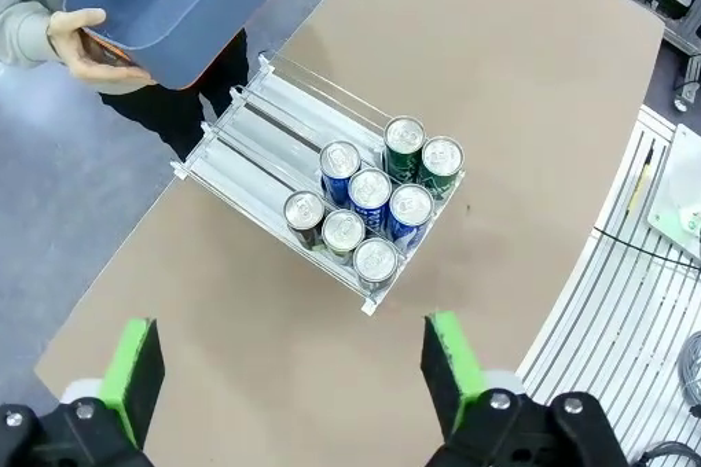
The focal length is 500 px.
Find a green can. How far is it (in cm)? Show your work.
Position in the image: (443, 153)
Endpoints: (422, 158), (457, 175)
Size in the image = √((457 - 422)² + (175 - 158)²) = 39 px
Actual size ≈ 4.7 cm
Distance from the camera = focal length × actual size / size in the image = 500 × 4.7 / 39 = 60.3 cm
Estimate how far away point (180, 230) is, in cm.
75.3
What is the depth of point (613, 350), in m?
0.696
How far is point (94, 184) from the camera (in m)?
1.835
